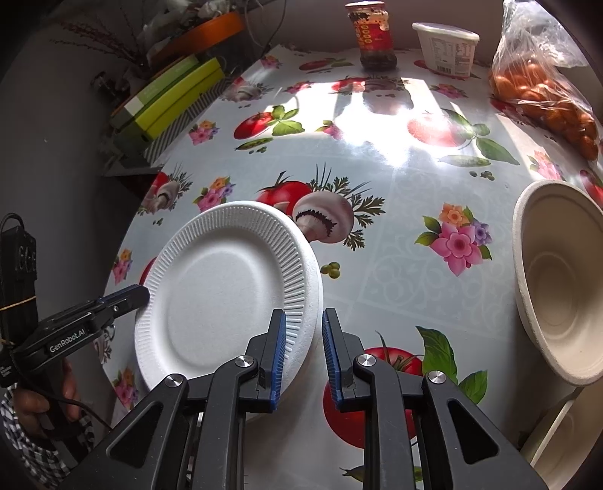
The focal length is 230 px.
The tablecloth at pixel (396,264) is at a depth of 14.7 cm.
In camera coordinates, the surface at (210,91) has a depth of 44.3 cm.
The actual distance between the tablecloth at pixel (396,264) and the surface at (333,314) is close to 6.4 cm.
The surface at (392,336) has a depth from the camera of 12.8 cm.
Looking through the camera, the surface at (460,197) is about 15.0 cm away.
